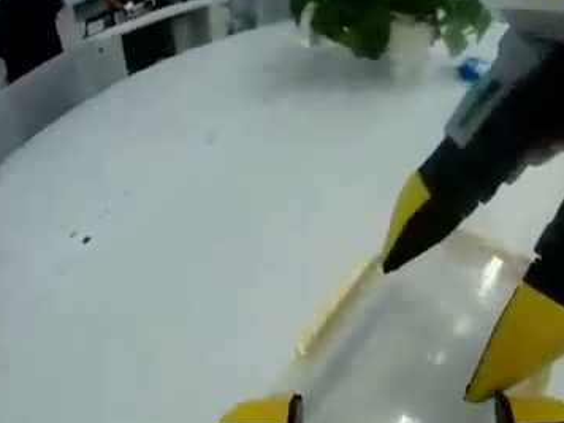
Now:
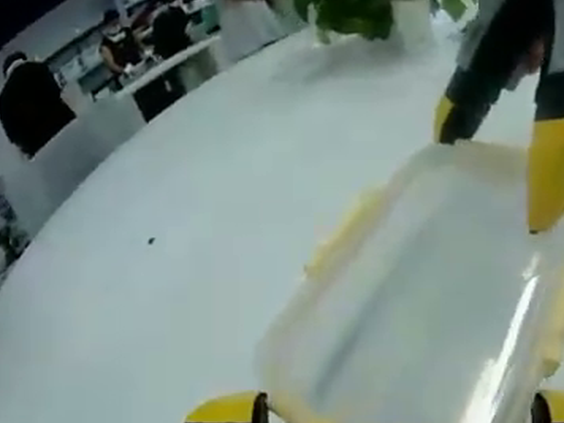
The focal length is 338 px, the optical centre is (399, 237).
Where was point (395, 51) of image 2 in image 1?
[381, 75]
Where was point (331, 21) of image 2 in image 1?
[325, 27]
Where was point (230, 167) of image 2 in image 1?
[179, 175]
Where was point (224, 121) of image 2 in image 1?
[189, 110]
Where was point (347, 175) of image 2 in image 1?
[290, 227]
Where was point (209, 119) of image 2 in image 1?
[176, 102]
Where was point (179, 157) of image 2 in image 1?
[135, 142]
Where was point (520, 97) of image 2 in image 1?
hidden
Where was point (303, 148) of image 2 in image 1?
[255, 175]
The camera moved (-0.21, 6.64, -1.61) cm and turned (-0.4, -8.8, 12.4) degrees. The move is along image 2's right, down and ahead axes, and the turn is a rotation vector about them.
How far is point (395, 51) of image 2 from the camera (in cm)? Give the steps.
Match in image 1: (381, 75)
Lens distortion: too large to triangulate
Depth by eye ≈ 61.3 cm
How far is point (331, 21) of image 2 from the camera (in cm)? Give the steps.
Match in image 1: (325, 27)
Lens distortion: too large to triangulate
Depth by eye ≈ 56.9 cm
